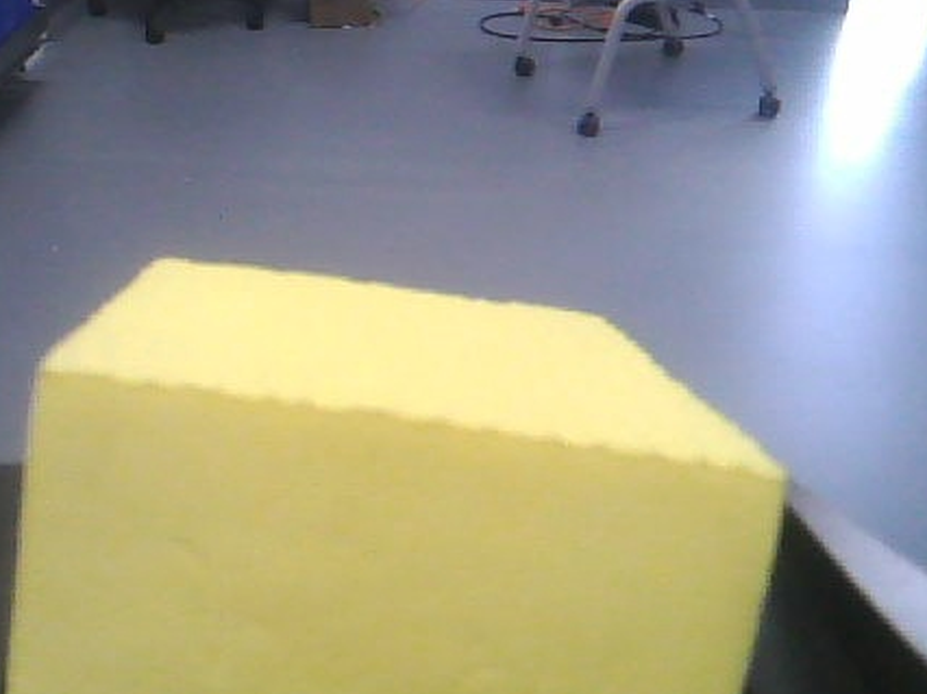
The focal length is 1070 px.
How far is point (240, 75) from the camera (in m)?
3.208
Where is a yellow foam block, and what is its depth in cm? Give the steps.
Position in the image: (366, 540)
Edges: (24, 522), (762, 586)
Size in the image = √((762 − 24)² + (586 − 522)²) = 741 px
Actual size ≈ 5.4 cm
Distance = focal length × actual size / size in the image = 1070 × 5.4 / 741 = 7.8 cm
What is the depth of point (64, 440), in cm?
7.5
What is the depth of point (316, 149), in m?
2.748
